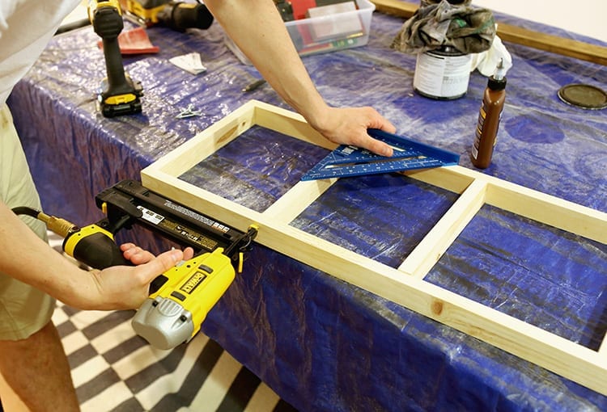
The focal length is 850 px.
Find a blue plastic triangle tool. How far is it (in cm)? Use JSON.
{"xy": [377, 162], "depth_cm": 132.1}
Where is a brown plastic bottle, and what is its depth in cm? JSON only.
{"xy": [489, 119], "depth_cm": 129.6}
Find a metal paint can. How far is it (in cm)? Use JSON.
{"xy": [442, 73], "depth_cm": 151.6}
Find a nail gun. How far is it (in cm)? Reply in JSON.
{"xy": [173, 284], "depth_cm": 107.1}
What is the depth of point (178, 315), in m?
1.031
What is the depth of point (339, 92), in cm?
159.9
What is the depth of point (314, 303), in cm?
120.4
